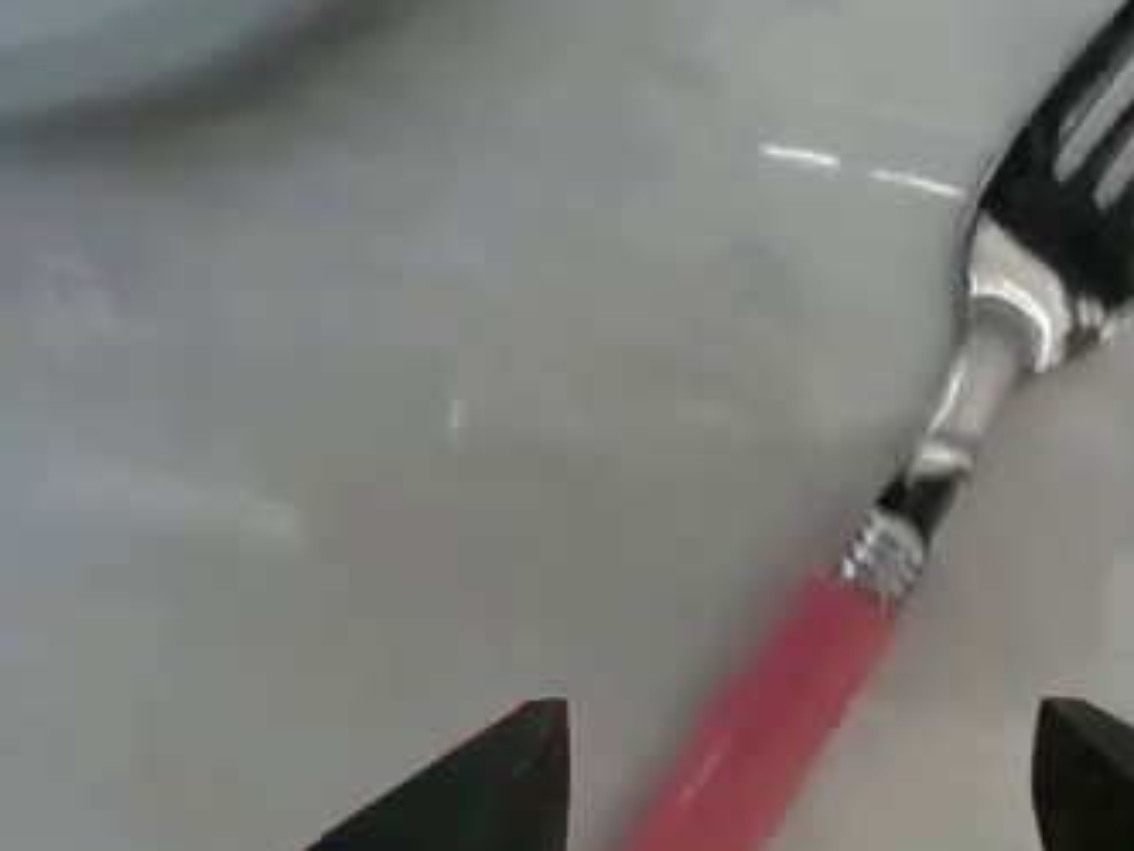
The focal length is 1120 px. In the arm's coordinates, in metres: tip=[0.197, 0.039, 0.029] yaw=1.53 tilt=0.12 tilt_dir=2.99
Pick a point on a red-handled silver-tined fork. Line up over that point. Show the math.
Red-handled silver-tined fork: at (814, 661)
Spot straight below the gripper: (797, 649)
Gap right in the picture ≈ 0.003 m
Gap up in the picture ≈ -0.001 m
Picture right, in the arm's axes = (cos(yaw), sin(yaw)) = (cos(1.53), sin(1.53)) = (0.041, 0.999)
Picture up, in the arm's axes = (-sin(yaw), cos(yaw)) = (-0.999, 0.041)
Move = gap right · picture right + gap up · picture up = 0.003 · (0.041, 0.999) + (-0.001) · (-0.999, 0.041) = (0.001, 0.003) m
New position = tip + move = (0.197, 0.039) + (0.001, 0.003) = (0.198, 0.042) m
Distance to move = √(0.001² + 0.003²) = 0.003 m
Lined up already (within 0.02 m)? 0.003 < 0.02, so yes
